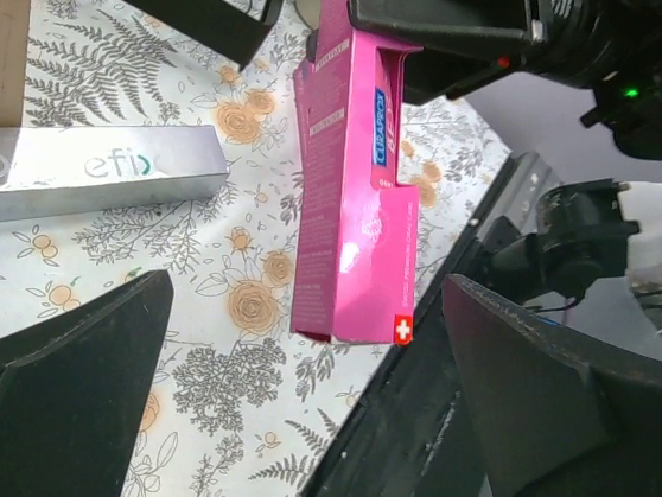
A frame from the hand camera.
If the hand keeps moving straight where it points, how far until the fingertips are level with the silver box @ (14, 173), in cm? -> 10.8 cm
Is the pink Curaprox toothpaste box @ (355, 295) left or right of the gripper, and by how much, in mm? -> Right: 17 mm
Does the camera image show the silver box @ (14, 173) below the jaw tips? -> No
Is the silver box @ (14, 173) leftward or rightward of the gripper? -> Left
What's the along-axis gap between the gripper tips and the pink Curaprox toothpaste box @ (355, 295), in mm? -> 6 mm
